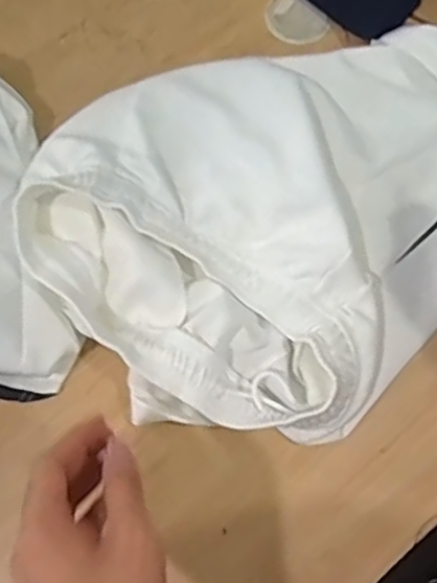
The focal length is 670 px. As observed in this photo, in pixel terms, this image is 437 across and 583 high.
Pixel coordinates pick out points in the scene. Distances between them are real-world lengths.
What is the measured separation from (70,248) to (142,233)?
60mm

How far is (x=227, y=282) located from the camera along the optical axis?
562mm

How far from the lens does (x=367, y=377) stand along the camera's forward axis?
52.4 cm

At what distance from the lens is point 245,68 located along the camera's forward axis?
2.005 ft

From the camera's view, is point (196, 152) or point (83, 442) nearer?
point (83, 442)

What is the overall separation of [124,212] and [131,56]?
19.9cm

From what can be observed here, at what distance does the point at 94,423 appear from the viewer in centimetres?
43.4

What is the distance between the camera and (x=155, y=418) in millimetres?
540

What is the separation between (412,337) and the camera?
0.565 meters

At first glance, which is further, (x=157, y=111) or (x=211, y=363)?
(x=157, y=111)

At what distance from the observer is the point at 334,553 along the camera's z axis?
20.42 inches

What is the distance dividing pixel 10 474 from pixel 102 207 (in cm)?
22.9

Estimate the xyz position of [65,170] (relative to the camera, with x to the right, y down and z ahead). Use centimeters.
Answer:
(-13.0, -10.3, 57.6)

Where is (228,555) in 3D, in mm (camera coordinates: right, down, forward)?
(8, 207, 523)

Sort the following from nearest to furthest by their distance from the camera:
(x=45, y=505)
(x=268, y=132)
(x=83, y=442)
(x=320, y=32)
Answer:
(x=45, y=505) → (x=83, y=442) → (x=268, y=132) → (x=320, y=32)

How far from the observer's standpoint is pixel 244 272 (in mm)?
567

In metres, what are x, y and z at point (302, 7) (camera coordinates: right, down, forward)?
(0.087, -0.293, 0.688)

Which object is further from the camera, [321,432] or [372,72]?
[372,72]

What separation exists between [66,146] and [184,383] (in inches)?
9.23

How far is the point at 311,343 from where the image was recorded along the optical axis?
516 mm

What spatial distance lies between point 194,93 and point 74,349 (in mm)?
253

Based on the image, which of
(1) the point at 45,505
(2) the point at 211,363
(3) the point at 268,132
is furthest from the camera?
(3) the point at 268,132
